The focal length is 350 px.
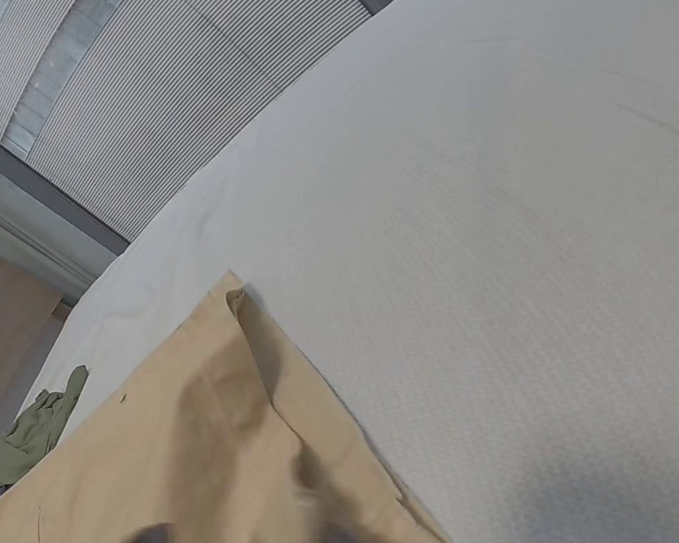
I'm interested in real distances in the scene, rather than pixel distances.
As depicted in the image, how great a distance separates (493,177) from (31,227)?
61.35 inches

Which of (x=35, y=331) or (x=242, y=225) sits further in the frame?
(x=35, y=331)

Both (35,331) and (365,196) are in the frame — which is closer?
(365,196)

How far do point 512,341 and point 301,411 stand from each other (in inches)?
3.35

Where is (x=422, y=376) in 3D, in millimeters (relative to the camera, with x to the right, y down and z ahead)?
(30, 35, 119)

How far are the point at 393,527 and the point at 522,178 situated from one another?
14.7 cm

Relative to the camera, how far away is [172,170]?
4.275ft

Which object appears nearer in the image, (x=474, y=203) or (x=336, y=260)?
(x=474, y=203)

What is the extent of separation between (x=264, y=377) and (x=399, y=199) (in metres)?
0.123

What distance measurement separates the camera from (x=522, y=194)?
0.485 ft

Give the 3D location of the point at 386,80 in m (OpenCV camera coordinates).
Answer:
(0.058, -0.207, 0.374)

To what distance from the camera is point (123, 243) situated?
135.2 cm

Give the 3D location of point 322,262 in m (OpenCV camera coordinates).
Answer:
(-0.010, -0.006, 0.209)

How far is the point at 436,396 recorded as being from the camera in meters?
0.111

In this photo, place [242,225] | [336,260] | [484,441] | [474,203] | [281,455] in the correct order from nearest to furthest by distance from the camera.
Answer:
[484,441] → [281,455] → [474,203] → [336,260] → [242,225]

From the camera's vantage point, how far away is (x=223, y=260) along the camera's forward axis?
12.55 inches

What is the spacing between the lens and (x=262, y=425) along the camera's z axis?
0.479 ft

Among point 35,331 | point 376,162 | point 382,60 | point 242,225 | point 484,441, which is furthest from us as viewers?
point 35,331

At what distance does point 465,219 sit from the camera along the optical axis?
160mm

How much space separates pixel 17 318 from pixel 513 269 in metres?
1.477

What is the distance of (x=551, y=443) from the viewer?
0.266ft

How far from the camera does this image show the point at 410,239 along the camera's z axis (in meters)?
0.174

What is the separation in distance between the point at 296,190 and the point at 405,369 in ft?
0.742
